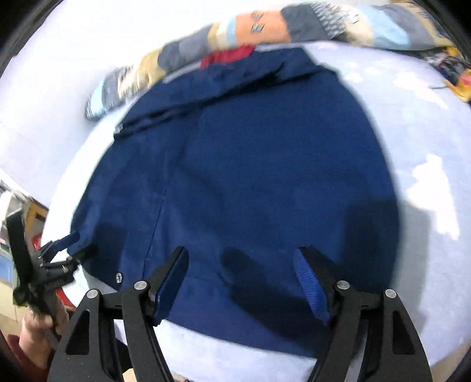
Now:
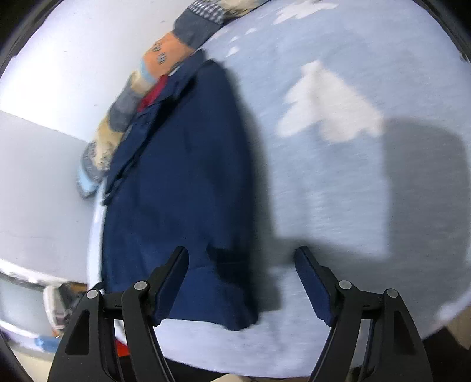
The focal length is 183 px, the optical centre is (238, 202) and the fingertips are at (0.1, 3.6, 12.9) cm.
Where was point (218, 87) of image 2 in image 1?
[346, 102]
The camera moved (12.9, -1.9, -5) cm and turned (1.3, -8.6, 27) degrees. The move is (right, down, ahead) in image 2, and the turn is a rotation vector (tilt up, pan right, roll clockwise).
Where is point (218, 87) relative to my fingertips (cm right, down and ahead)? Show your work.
Same point in image 1: (346, 102)
Lens distortion: too large to triangulate
Estimated depth ≈ 21.8 cm
Right of the camera ≈ -2.8 cm
Down from the camera ≈ -16.0 cm
Offset = (right, down, depth) - fingertips = (-2.8, -16.0, 21.8) - (0.1, 3.6, 12.9) = (-2.9, -19.6, 8.9) cm
Would closing now pinch that exact spot? no
